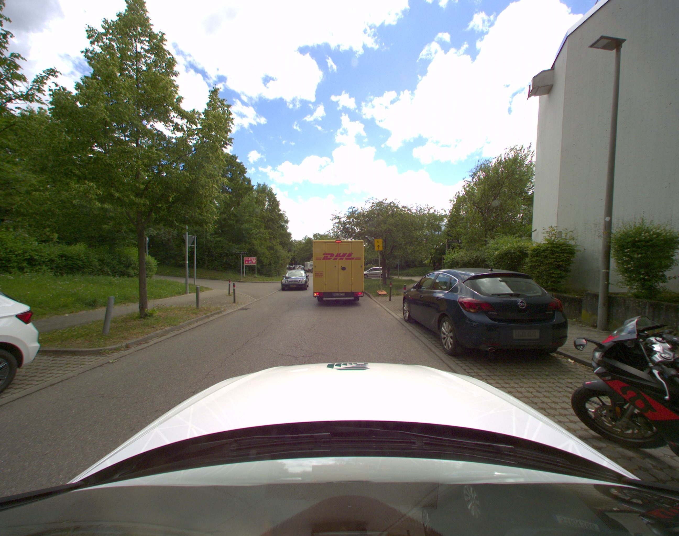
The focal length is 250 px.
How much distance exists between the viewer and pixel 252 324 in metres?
6.94

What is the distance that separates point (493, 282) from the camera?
5.44 m

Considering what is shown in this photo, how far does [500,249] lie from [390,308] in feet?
14.3

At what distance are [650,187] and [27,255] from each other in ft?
62.8

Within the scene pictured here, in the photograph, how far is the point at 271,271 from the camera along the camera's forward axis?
29.4 metres

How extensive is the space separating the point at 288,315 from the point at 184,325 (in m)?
2.84

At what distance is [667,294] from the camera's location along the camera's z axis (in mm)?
5368

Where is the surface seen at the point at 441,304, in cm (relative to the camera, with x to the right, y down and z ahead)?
(175, 68, 458)

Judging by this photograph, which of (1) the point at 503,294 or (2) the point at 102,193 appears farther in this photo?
(2) the point at 102,193

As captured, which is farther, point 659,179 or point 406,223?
point 406,223

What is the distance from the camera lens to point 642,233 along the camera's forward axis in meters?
4.98

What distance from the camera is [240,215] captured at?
27.0 metres

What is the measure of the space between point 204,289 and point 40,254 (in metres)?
6.73

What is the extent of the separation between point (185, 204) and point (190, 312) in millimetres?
3396

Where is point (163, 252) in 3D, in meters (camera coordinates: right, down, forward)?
(-18.29, -1.44, 25.69)

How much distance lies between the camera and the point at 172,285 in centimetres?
1356

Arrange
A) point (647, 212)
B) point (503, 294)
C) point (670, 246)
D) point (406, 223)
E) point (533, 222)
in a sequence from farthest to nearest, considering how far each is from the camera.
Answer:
point (406, 223) > point (533, 222) > point (647, 212) > point (670, 246) > point (503, 294)

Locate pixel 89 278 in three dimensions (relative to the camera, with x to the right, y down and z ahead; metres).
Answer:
(-10.73, 0.52, 10.71)

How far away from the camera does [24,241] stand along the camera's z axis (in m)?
9.64

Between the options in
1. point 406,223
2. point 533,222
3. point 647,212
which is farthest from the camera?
point 406,223

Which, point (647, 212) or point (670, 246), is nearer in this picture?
point (670, 246)

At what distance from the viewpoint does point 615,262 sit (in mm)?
5397

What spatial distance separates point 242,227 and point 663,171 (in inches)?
1044
